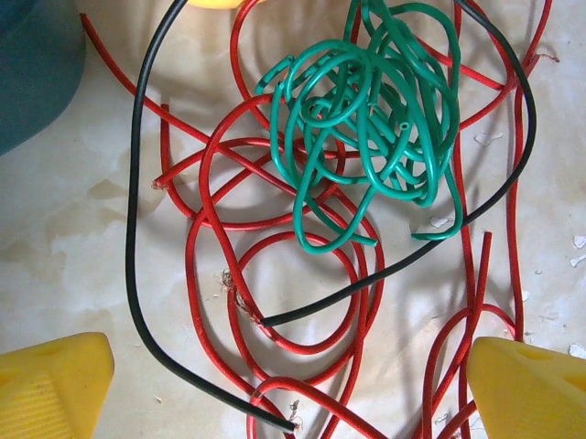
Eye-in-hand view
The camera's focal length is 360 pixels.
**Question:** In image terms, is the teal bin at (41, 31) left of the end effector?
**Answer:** yes

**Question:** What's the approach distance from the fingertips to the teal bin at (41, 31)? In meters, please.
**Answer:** about 0.035 meters

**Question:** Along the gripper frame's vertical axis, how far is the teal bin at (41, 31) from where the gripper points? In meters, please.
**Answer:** 0.076 meters up

